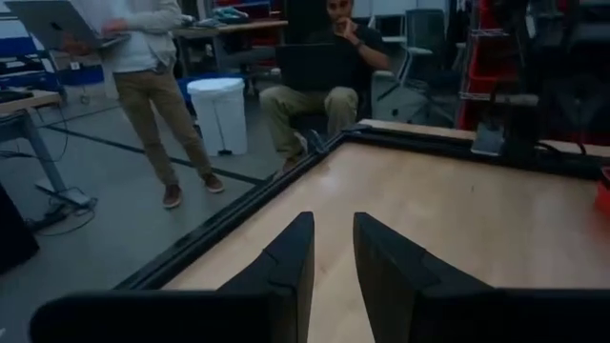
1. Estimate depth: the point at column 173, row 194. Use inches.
80.1
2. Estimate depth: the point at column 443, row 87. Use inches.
112.0
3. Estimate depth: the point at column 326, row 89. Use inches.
68.7
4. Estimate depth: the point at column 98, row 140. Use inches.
128.8
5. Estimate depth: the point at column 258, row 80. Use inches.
167.4
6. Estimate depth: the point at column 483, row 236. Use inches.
17.0
